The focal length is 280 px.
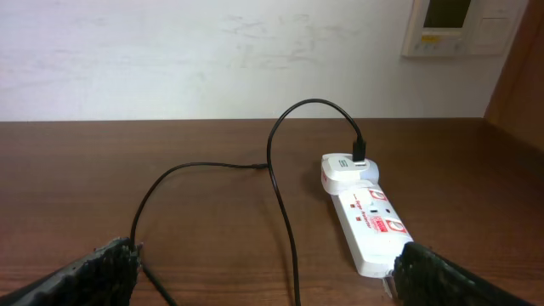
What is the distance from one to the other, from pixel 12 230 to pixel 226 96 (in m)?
0.40

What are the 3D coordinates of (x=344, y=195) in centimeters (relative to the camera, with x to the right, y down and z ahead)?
(9.3, 5.3, 34.3)

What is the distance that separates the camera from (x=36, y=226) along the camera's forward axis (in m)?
0.33

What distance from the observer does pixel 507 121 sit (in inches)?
23.59

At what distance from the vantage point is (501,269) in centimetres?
28.5

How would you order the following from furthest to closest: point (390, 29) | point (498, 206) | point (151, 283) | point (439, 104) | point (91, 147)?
point (439, 104)
point (390, 29)
point (91, 147)
point (498, 206)
point (151, 283)

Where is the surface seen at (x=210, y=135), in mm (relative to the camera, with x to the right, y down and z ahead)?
(-118, -33, 550)

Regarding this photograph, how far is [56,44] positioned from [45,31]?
0.082 ft

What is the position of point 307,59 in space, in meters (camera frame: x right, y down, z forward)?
(0.077, -0.190, 0.567)

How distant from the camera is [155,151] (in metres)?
0.49

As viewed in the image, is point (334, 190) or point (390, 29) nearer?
point (334, 190)

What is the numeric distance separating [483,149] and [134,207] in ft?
2.00

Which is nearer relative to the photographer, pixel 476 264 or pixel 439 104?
pixel 476 264

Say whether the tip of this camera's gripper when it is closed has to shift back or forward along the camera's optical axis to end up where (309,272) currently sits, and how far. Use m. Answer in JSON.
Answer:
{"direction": "forward", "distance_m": 0.186}

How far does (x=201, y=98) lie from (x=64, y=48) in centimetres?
27.3

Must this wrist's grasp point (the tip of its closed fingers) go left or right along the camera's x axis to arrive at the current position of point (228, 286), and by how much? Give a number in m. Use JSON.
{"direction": "left", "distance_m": 0.040}

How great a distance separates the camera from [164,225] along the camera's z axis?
1.097 ft

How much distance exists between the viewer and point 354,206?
0.33m

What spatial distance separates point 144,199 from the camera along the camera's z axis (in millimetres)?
375

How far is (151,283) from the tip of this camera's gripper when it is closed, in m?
0.23

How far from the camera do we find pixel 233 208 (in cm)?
36.4

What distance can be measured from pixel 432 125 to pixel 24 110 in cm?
88.5

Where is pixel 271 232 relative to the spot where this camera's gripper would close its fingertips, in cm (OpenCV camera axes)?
(0.2, 6.0, 23.2)

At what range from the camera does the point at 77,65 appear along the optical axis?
0.54 metres

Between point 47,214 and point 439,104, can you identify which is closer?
point 47,214

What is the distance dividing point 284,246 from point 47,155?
448 mm

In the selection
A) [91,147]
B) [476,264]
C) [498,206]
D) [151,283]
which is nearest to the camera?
[151,283]
